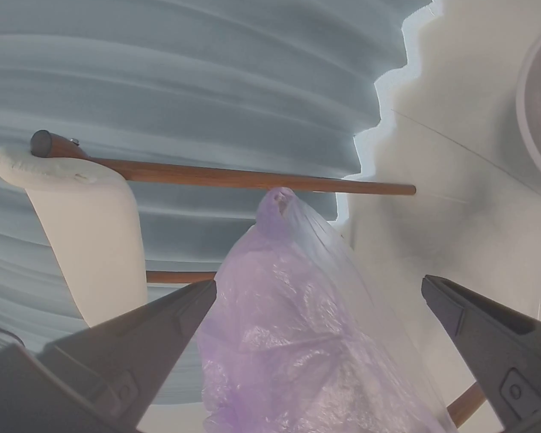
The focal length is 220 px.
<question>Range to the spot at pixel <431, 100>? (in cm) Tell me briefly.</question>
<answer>Approximately 43.1 cm.</answer>
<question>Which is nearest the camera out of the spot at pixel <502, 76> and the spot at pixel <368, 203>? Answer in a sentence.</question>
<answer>The spot at pixel <502, 76> is in front.</answer>
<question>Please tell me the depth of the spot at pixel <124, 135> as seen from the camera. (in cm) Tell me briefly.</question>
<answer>Estimated at 46.1 cm.</answer>
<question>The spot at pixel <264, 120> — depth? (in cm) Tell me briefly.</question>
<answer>Looks like 57.5 cm.</answer>
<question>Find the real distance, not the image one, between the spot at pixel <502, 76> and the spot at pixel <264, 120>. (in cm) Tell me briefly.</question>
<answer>roughly 60.9 cm</answer>
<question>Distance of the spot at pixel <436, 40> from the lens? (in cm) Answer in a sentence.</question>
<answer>That's 37.8 cm.</answer>
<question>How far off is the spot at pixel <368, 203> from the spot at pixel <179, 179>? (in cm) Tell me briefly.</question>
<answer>Looks like 56.6 cm.</answer>
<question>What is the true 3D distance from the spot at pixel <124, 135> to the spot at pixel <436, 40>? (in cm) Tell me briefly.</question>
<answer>About 86.2 cm.</answer>
